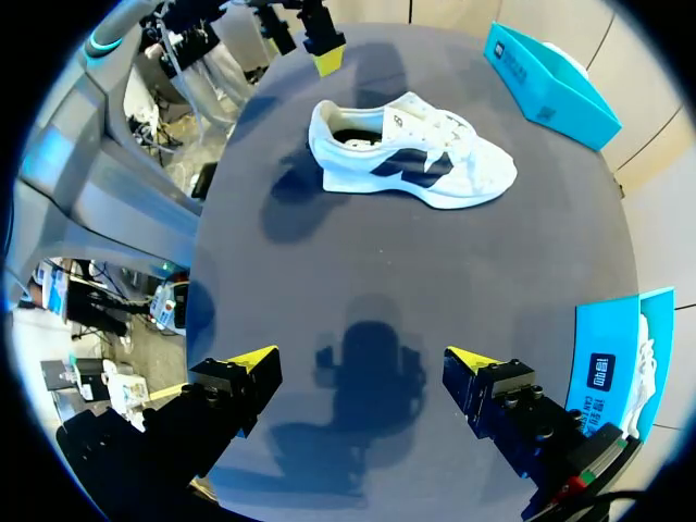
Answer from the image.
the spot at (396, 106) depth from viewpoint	22cm.
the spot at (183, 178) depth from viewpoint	131cm.
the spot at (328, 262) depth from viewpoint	29cm.
